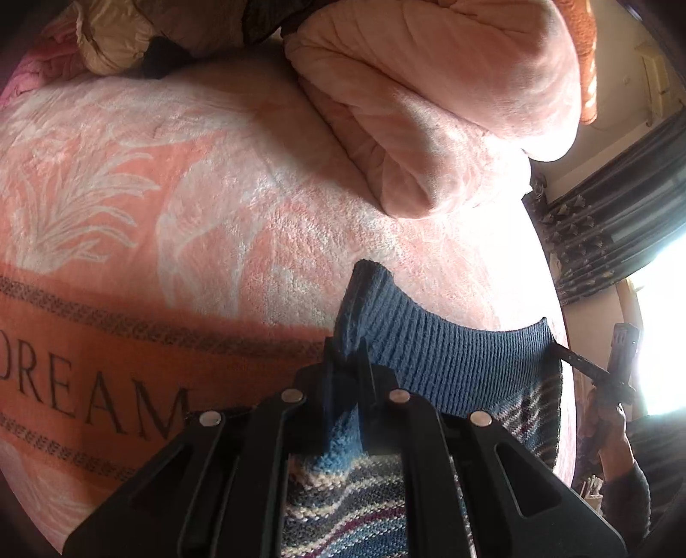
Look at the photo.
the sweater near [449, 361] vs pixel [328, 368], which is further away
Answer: That would be the sweater near [449, 361].
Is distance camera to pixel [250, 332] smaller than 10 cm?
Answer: nope
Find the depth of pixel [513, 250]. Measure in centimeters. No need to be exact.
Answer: Pixel [513, 250] sits about 54 cm away.
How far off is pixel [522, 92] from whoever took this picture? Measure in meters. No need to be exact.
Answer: The depth is 0.16 m.
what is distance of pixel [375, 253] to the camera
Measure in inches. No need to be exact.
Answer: Estimated at 11 in.
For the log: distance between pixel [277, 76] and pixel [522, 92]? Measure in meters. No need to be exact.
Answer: About 0.36 m.
